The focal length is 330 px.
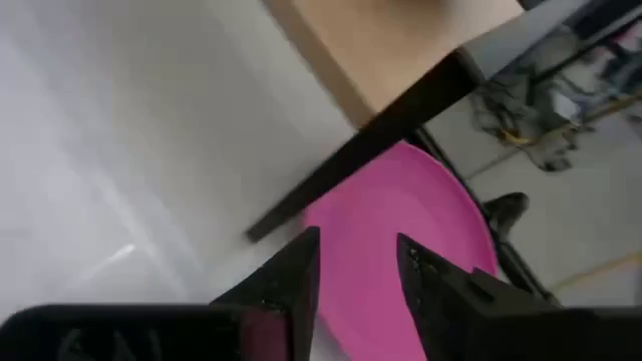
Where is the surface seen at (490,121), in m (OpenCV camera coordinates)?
(1.077, -0.385, 2.073)

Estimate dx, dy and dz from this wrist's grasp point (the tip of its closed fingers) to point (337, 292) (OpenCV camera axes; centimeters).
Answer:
(0.0, 5.8, 11.6)

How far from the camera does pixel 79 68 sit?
0.210 meters

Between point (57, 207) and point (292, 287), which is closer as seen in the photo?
point (292, 287)

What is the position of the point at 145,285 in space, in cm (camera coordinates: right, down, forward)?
(-10.0, 5.9, 18.3)

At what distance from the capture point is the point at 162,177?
8.26 inches

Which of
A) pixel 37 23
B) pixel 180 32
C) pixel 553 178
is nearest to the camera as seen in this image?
pixel 37 23

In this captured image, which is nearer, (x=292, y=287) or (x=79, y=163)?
(x=292, y=287)

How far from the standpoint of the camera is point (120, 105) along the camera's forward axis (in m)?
0.214

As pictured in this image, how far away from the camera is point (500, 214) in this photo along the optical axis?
0.349 meters

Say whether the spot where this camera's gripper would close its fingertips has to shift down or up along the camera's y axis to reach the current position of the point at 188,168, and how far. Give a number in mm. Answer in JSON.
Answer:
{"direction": "up", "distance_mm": 27}

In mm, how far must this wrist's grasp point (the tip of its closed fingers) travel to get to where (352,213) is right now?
150

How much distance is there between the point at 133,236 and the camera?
18.9 cm

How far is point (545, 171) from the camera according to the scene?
84.96 inches

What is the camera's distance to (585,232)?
210.3 centimetres

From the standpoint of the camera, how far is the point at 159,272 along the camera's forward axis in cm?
18.9

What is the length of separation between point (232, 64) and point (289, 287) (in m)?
0.249

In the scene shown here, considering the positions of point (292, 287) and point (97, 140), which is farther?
point (97, 140)

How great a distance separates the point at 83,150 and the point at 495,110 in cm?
238.7

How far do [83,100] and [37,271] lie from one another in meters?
0.105

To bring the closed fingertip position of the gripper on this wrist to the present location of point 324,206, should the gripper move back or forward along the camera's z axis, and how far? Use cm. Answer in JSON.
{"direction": "forward", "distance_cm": 13.0}

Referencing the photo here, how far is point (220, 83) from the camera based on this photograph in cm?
26.0

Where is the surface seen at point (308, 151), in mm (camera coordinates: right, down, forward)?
(-12, -25, 277)

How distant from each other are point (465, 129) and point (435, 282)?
2.036 meters

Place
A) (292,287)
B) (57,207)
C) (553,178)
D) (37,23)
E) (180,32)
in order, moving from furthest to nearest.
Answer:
(553,178), (180,32), (37,23), (57,207), (292,287)

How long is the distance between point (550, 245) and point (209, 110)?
2169 millimetres

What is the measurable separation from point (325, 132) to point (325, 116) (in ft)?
0.059
